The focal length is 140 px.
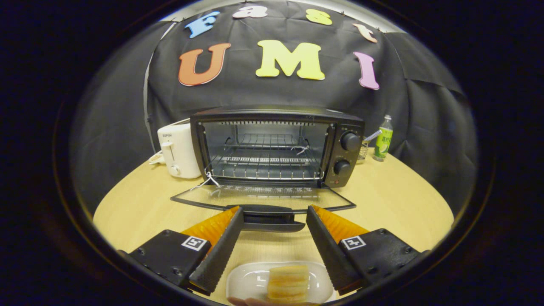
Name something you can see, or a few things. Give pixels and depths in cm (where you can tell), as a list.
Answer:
- white pop-up toaster (177,148): 27.0 cm
- white oval plate (246,282)
- door handle (267,214)
- round wooden table (395,195)
- black toaster oven (276,146): 43.9 cm
- small wire holder (364,149)

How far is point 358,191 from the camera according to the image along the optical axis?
0.288 m

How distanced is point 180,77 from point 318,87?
73.7cm

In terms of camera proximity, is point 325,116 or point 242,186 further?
point 242,186

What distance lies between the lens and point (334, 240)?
74mm

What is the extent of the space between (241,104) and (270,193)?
497 mm

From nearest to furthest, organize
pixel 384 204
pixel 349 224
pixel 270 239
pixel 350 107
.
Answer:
pixel 349 224
pixel 270 239
pixel 384 204
pixel 350 107

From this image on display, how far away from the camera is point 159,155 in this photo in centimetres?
41.6

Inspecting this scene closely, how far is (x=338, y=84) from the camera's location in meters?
0.562

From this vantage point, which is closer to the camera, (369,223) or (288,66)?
(369,223)

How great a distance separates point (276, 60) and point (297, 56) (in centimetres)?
11.5

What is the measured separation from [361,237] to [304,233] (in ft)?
0.500

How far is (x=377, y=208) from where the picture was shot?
0.228 meters

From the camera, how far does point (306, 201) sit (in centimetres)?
26.9

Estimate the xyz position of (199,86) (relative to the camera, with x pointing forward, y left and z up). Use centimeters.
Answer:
(53.1, 38.3, 41.5)

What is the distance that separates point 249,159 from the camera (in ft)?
1.177

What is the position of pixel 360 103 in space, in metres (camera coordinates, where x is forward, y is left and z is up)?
(0.601, -0.467, 0.349)

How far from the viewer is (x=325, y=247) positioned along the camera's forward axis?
7.8 centimetres
